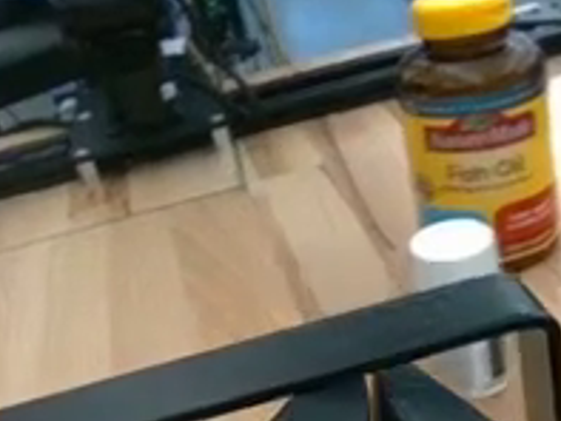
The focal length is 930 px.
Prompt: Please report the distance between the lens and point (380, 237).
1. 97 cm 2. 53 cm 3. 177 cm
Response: 2. 53 cm

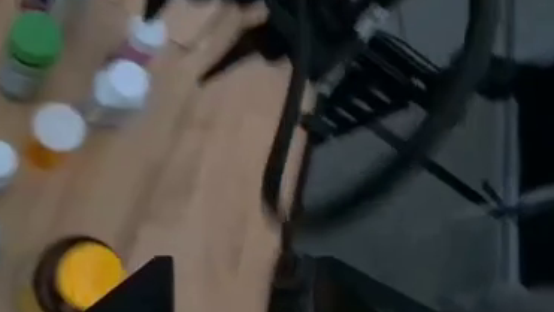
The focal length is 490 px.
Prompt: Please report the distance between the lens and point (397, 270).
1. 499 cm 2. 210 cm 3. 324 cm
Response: 2. 210 cm

